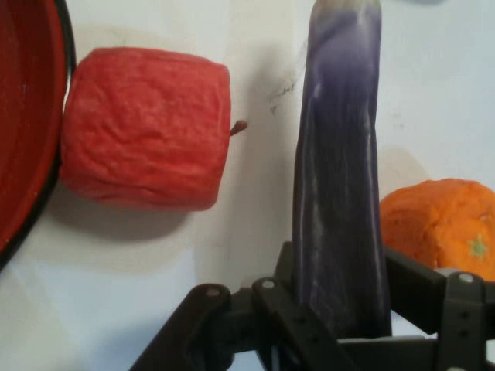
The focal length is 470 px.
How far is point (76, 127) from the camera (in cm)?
16.2
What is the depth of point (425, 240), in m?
0.211
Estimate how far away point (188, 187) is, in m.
0.170
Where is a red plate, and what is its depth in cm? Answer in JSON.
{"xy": [36, 49], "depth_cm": 19.7}
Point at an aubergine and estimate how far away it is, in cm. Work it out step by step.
Pixel: (341, 274)
Opposite edges: (295, 170), (377, 167)
Size in the image = sqrt((377 - 295)**2 + (170 - 167)**2) = 82 px
Real size ~ 2.7 cm
Depth = focal length * real size / size in the image = 470 * 2.7 / 82 = 15.5 cm
